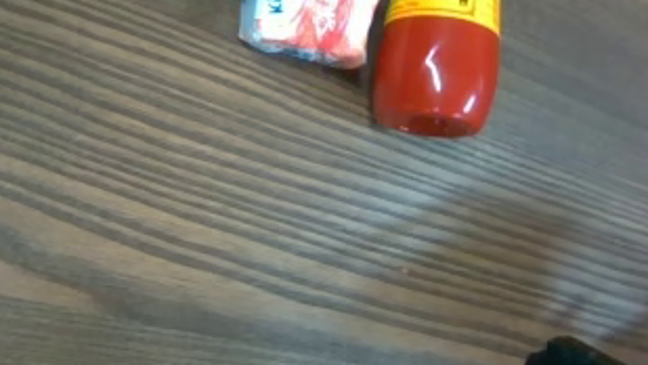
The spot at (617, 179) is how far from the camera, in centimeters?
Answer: 47.5 cm.
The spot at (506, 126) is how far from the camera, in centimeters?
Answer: 43.1 cm.
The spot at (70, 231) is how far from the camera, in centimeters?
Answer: 31.4 cm.
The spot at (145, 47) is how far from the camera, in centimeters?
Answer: 32.5 cm.
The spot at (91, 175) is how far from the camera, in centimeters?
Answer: 31.7 cm.
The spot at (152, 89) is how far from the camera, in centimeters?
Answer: 32.8 cm.
